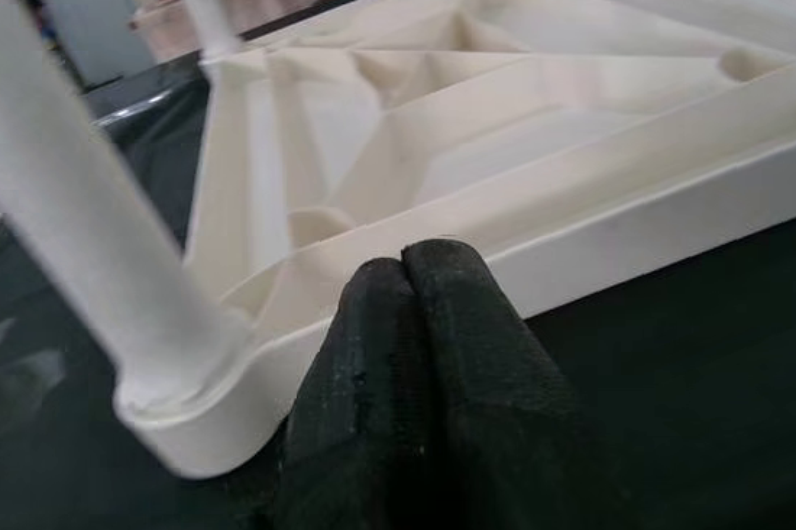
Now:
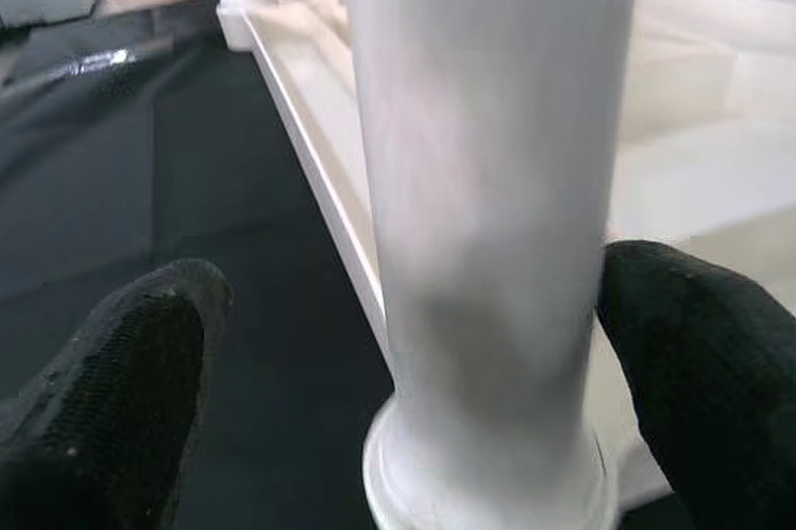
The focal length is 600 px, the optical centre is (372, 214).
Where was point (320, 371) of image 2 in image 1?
hidden
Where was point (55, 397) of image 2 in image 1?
on the gripper
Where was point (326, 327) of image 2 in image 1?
hidden
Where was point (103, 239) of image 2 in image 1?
hidden
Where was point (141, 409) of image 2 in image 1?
on the gripper
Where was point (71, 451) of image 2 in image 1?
on the gripper
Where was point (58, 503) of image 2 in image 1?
on the gripper
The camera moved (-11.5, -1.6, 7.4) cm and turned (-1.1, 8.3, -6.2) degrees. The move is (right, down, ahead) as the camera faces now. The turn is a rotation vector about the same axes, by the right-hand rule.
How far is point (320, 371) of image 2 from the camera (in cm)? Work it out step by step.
Match in image 1: hidden, so can't triangulate
Depth ≈ 19.7 cm
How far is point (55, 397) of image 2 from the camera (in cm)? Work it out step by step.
Match in image 1: it moves with the camera, so can't triangulate
Depth ≈ 6.3 cm
